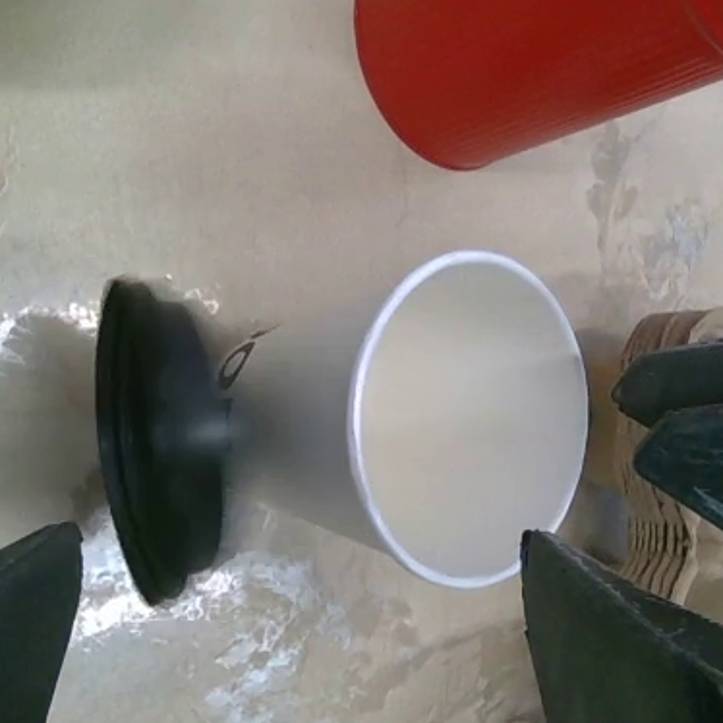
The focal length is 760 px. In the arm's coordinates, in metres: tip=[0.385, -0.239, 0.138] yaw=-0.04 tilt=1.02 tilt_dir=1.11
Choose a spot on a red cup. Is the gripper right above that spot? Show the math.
Red cup: at (495, 53)
Where the gripper would land: (205, 524)
Error right in the image ≈ 0.116 m
Error up in the image ≈ 0.161 m
Image right, in the arm's axes = (cos(yaw), sin(yaw)) = (cos(-0.04), sin(-0.04)) = (0.999, -0.040)
Image up, in the arm's axes = (-sin(yaw), cos(yaw)) = (0.040, 0.999)
Move = error right * image right + error up * image up = 0.116 * (0.999, -0.040) + 0.161 * (0.040, 0.999) = (0.122, 0.156) m
New position = tip + move = (0.385, -0.239) + (0.122, 0.156) = (0.507, -0.083) m
Distance to move = sqrt(0.122^2 + 0.156^2) = 0.198 m
Lined up (within 0.02 m)? 0.198 >= 0.02, so no
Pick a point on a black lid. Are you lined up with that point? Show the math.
Black lid: at (161, 420)
Where the gripper would land: (205, 524)
Error right in the image ≈ -0.014 m
Error up in the image ≈ 0.024 m
Image right, in the arm's axes = (cos(yaw), sin(yaw)) = (cos(-0.04), sin(-0.04)) = (0.999, -0.040)
Image up, in the arm's axes = (-sin(yaw), cos(yaw)) = (0.040, 0.999)
Move = error right * image right + error up * image up = -0.014 * (0.999, -0.040) + 0.024 * (0.040, 0.999) = (-0.013, 0.025) m
New position = tip + move = (0.385, -0.239) + (-0.013, 0.025) = (0.372, -0.214) m
Distance to move = sqrt((-0.013)^2 + 0.025^2) = 0.028 m
Lined up (within 0.02 m)? 0.028 >= 0.02, so no
